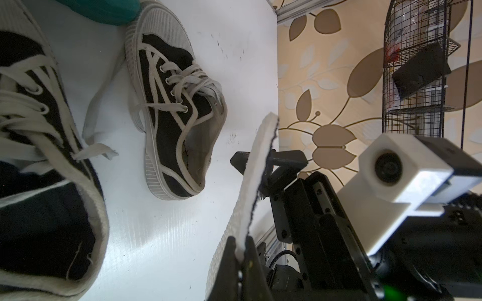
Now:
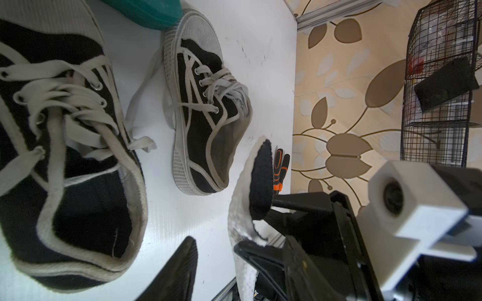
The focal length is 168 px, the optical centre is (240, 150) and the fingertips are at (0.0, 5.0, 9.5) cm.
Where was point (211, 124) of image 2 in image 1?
[180, 124]
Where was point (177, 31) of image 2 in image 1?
[137, 26]
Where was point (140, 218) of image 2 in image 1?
[100, 233]
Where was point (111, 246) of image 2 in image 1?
[66, 268]
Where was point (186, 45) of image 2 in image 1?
[149, 41]
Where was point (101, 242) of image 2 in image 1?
[53, 264]
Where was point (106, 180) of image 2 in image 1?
[60, 194]
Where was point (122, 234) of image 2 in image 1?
[82, 251]
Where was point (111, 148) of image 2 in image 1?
[49, 160]
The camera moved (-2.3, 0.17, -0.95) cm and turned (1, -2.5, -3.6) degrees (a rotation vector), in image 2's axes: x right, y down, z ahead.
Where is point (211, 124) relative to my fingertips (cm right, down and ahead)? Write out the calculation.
In image 1: (180, 124)
Lens distortion: small
With the camera's turn undone = (180, 124) rotated by (-1, 2.5, 3.6) degrees = (190, 124)
Disparity in x = 190 - 211 = -21 px
Pixels from centre = 190 - 240 = -50 px
Depth = (focal length * move right - pixels from centre * move ahead) / disparity = (168 * (-2.3) - (-50) * (-0.95)) / (-21) = (-386.4 - 47.5) / (-21) = -433.9 / (-21) = 20.7 cm
Right of the camera ~ -3.6 cm
Down from the camera ~ -3.0 cm
Offset = (right, down, depth) - fingertips = (-3.6, -3.0, 20.7) - (0.0, 5.0, 9.5) = (-3.6, -8.0, 11.2) cm
Between the fingers? no
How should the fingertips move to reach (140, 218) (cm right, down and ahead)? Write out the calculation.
In image 1: (100, 233)
Lens distortion: small
With the camera's turn undone = (100, 233) rotated by (-1, 2.5, 3.6) degrees = (106, 225)
Disparity in x = 106 - 140 = -34 px
Pixels from centre = 106 - 240 = -134 px
Depth = (focal length * move right - pixels from centre * move ahead) / disparity = (168 * (-2.3) - (-134) * (-0.95)) / (-34) = (-386.4 - 127.3) / (-34) = -513.7 / (-34) = 15.1 cm
Right of the camera ~ -9.0 cm
Down from the camera ~ 5.8 cm
Offset = (right, down, depth) - fingertips = (-9.0, 5.8, 15.1) - (0.0, 5.0, 9.5) = (-9.0, 0.8, 5.6) cm
Between the fingers? no
